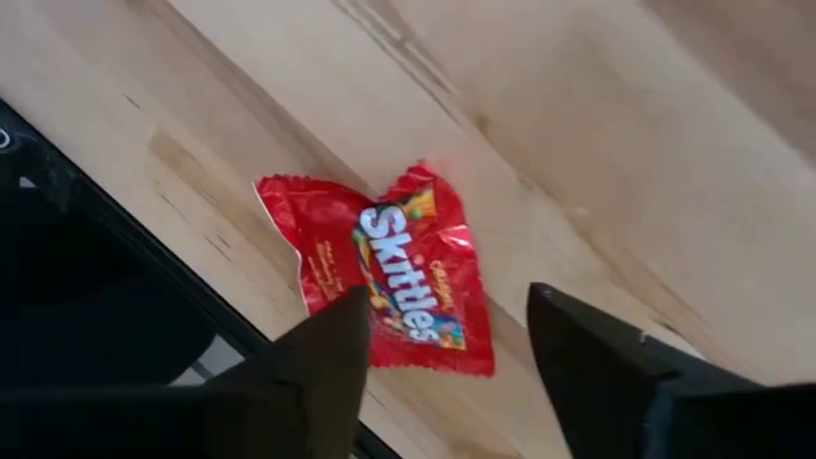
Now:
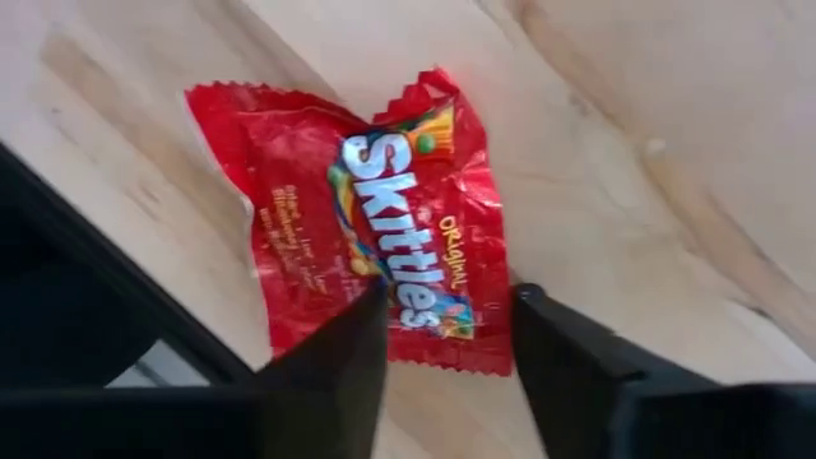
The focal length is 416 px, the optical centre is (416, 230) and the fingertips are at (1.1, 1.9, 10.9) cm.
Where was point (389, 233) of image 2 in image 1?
[394, 274]
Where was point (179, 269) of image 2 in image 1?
[248, 295]
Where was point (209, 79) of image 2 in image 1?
[271, 173]
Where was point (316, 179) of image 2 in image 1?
[344, 237]
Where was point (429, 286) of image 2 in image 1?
[427, 310]
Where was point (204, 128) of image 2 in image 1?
[267, 203]
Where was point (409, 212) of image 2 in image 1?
[408, 259]
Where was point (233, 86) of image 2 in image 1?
[287, 176]
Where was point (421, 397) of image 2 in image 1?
[431, 391]
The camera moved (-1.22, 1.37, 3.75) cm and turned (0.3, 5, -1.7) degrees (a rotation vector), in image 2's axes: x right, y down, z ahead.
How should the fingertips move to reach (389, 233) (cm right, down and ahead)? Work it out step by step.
In image 1: (394, 274)
Lens distortion: small
With the camera's turn undone = (394, 274) rotated by (-0.3, -5, 1.7) degrees = (356, 275)
Parallax in y = 275 - 233 = 42 px
Pixels from centre = 275 - 230 = 45 px
Depth = (focal length * move down - pixels from centre * move ahead) / parallax = (416 * 1.37 - 45 * 3.75) / 42 = (569.92 - 168.75) / 42 = 401.17 / 42 = 9.6 cm
Right of the camera = (x - centre x) * depth / focal length = (389 - 416) * 9.6 / 416 = -0.6 cm
Down from the camera = (y - centre y) * depth / focal length = (233 - 230) * 9.6 / 416 = 0.1 cm
Offset = (right, down, depth) - fingertips = (-0.6, 0.1, 9.6) - (1.1, 1.9, 10.9) = (-1.7, -1.8, -1.3) cm
Between the fingers? no
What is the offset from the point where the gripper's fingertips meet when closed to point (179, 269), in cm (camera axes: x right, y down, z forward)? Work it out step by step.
In image 1: (248, 295)
Lens distortion: small
With the camera's turn undone = (248, 295) rotated by (-0.3, -5, 1.7) degrees = (202, 294)
Parallax in y = 294 - 269 = 25 px
Pixels from centre = 294 - 230 = 64 px
Depth = (focal length * move down - pixels from centre * move ahead) / parallax = (416 * 1.37 - 64 * 3.75) / 25 = (569.92 - 240) / 25 = 329.92 / 25 = 13.2 cm
Right of the camera = (x - centre x) * depth / focal length = (179 - 416) * 13.2 / 416 = -7.5 cm
Down from the camera = (y - centre y) * depth / focal length = (269 - 230) * 13.2 / 416 = 1.2 cm
Offset = (right, down, depth) - fingertips = (-7.5, 1.2, 13.2) - (1.1, 1.9, 10.9) = (-8.6, -0.7, 2.3) cm
Between the fingers? no
